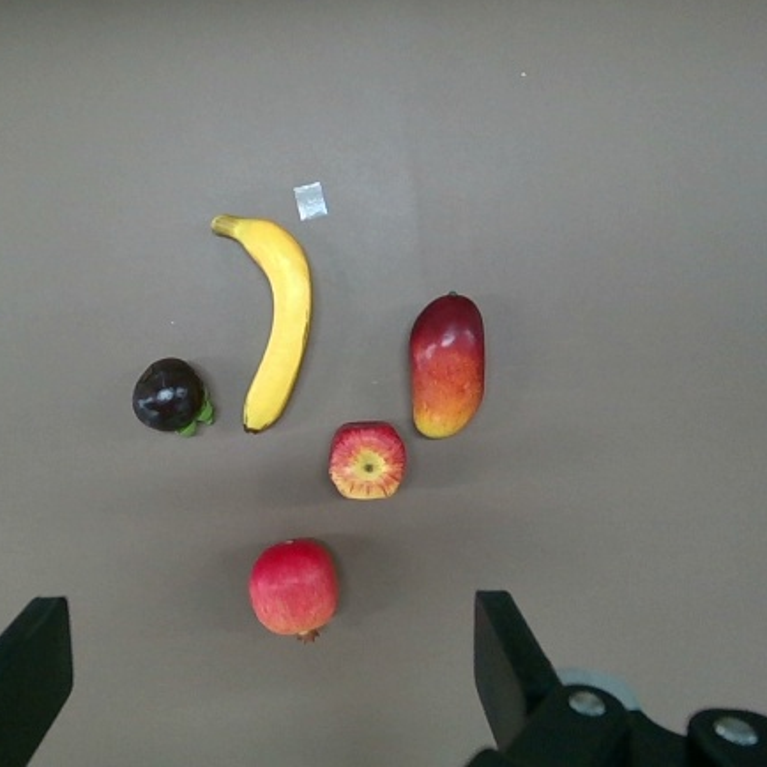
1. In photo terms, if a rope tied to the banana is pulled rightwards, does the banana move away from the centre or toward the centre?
Toward the centre.
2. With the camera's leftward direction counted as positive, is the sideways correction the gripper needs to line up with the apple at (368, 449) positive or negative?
Negative.
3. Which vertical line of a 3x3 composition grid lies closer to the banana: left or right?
Left.
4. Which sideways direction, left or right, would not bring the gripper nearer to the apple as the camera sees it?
Left.
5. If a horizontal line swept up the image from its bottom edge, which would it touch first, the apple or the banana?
The apple.
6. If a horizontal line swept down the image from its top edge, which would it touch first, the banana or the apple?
The banana.
